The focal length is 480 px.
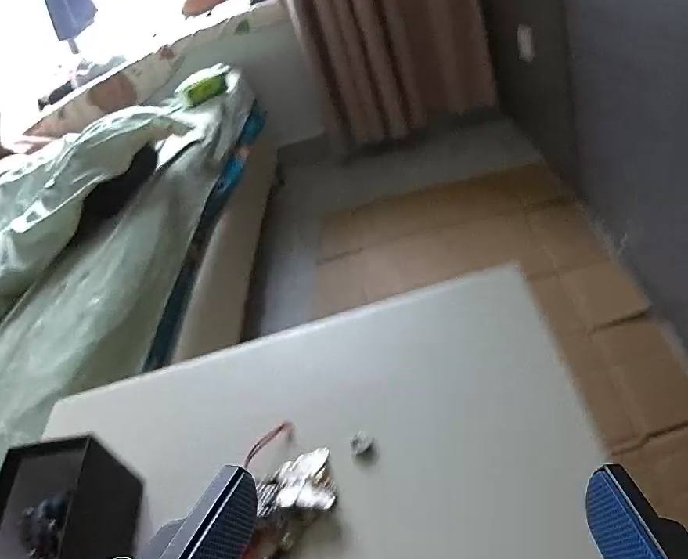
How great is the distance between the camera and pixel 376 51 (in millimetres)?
1425

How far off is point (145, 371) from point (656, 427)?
0.755 metres

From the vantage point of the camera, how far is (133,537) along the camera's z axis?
10.38 inches

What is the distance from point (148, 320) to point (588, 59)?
2.973ft

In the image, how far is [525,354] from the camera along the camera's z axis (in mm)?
268

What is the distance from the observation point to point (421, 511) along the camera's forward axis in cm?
21.8

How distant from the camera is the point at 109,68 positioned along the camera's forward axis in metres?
1.801

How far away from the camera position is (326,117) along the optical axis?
1.595 m

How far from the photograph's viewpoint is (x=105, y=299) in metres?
0.574

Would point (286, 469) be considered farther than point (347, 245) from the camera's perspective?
No

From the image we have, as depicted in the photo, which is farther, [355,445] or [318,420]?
[318,420]

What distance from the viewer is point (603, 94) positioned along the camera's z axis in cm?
78.3

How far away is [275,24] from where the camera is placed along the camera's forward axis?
1501mm

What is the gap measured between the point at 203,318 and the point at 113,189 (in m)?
0.287

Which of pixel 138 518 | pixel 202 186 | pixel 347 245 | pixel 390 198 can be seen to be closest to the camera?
pixel 138 518

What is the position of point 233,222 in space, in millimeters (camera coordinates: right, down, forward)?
(-257, -134, 1095)

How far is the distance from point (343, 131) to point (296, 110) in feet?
0.721

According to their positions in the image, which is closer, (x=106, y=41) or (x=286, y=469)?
(x=286, y=469)

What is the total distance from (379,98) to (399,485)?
1.501 metres

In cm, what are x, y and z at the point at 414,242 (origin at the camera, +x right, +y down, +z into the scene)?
(17.4, -9.4, 119.7)

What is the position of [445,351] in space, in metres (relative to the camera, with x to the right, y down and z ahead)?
(0.063, 0.045, 0.293)

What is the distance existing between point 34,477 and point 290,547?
226 mm

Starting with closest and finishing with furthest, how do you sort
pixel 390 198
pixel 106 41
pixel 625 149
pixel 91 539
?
pixel 91 539 → pixel 625 149 → pixel 390 198 → pixel 106 41
